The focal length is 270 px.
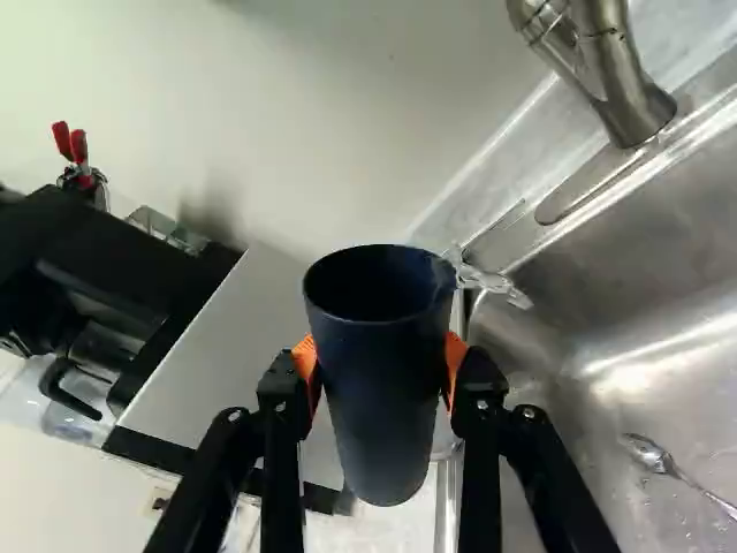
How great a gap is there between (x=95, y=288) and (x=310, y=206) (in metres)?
0.35

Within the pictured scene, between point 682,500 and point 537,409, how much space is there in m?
0.33

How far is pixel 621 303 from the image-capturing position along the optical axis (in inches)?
13.85

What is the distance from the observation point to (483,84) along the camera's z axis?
35.6cm

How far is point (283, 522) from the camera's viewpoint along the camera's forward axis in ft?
0.27

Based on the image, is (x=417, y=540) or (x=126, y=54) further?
(x=126, y=54)

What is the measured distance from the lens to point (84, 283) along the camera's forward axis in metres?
0.38

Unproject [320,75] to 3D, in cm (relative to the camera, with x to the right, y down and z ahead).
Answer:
(-8.2, -29.3, 38.1)

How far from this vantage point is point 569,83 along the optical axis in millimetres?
256

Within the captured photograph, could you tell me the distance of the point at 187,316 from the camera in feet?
1.37

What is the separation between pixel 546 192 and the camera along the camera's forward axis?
0.37 metres

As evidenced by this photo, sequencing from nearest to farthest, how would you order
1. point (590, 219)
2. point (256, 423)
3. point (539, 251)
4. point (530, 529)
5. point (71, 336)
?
point (256, 423) → point (530, 529) → point (590, 219) → point (539, 251) → point (71, 336)

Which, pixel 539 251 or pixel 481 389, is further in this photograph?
pixel 539 251

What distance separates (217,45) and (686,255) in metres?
0.64

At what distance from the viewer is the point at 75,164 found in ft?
1.37

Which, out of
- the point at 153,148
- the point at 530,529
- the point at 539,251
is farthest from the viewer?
the point at 153,148

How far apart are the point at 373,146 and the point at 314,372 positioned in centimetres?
39.5

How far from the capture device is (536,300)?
15.06 inches

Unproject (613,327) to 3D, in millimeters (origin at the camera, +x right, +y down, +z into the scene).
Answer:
(319, 57, 372)

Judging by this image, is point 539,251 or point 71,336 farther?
point 71,336

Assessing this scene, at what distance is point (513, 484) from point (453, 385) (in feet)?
0.83

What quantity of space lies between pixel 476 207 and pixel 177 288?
1.622 feet

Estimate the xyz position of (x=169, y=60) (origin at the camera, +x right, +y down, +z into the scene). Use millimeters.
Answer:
(-311, -335, 397)
